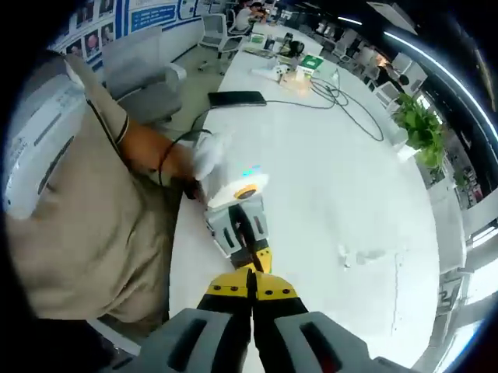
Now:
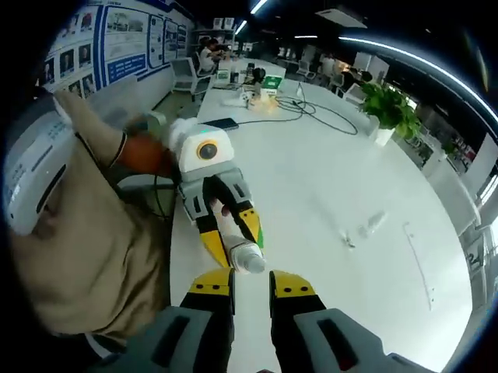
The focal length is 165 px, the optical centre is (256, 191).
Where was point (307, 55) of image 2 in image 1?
[347, 38]
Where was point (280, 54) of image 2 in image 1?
[319, 29]
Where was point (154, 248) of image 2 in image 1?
[158, 229]
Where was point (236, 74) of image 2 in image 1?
[272, 42]
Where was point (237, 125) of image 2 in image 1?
[265, 103]
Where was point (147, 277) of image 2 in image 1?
[150, 260]
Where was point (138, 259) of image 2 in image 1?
[141, 239]
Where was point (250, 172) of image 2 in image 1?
[271, 163]
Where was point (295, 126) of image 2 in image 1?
[324, 116]
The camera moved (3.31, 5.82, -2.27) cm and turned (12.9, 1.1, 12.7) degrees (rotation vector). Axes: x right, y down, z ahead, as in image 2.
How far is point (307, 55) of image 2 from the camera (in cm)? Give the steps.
In image 1: (347, 38)
Lens distortion: too large to triangulate
Depth by eye ≈ 352.2 cm
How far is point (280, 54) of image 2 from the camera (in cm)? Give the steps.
In image 1: (319, 29)
Lens distortion: too large to triangulate
Depth by eye ≈ 374.7 cm
